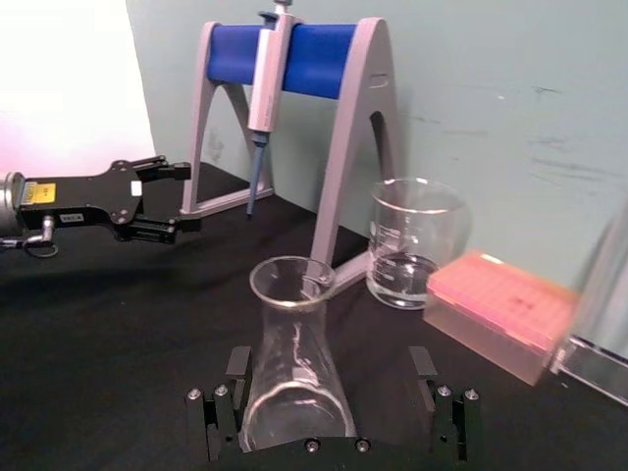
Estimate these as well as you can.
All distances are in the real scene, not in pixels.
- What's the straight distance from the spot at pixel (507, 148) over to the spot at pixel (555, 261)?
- about 4.7 in
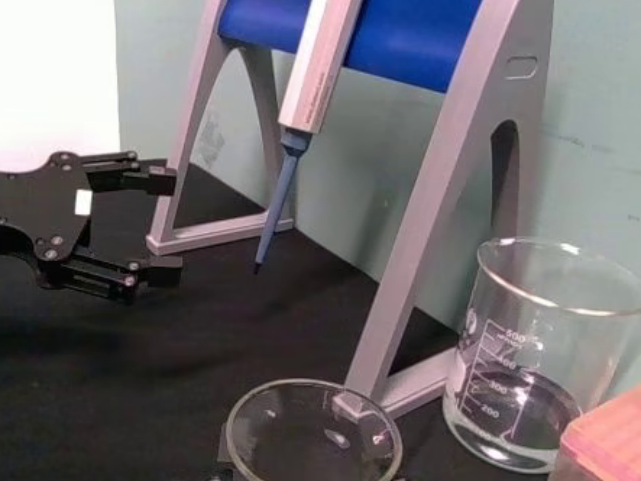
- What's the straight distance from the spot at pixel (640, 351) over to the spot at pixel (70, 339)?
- about 15.4 in
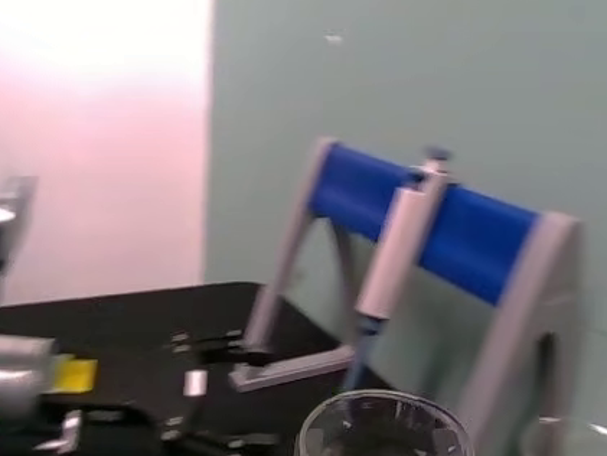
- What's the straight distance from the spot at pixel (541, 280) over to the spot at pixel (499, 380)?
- about 2.8 in
